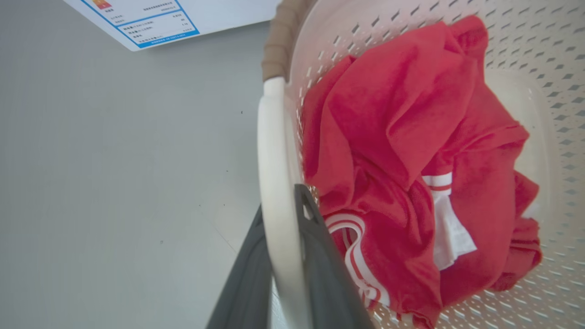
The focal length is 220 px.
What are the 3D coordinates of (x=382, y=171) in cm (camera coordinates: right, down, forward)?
(6.1, 0.9, 14.8)

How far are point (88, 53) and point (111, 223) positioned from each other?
0.628ft

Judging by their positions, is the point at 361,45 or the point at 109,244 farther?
the point at 109,244

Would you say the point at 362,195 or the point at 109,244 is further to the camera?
the point at 109,244

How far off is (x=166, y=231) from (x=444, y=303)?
0.25 m

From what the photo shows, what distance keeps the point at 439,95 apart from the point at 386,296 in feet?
0.43

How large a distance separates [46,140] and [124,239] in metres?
0.15

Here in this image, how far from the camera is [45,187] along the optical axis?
0.25 meters

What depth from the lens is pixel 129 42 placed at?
0.737 ft

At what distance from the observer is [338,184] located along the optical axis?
13.2cm

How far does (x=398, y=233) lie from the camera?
150mm

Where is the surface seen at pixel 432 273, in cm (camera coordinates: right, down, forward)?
(9.3, 7.6, 14.4)

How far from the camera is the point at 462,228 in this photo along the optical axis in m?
0.15

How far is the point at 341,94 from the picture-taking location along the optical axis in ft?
0.43

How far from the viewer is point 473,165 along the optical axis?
146 millimetres

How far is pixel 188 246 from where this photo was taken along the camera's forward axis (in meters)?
0.24

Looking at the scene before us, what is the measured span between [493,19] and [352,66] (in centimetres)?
10.9

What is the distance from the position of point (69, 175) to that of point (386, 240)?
329mm

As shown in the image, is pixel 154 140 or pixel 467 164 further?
pixel 154 140

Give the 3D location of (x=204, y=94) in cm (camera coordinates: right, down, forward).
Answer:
(-9.0, -6.7, 23.8)

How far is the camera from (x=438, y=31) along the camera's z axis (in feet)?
0.43
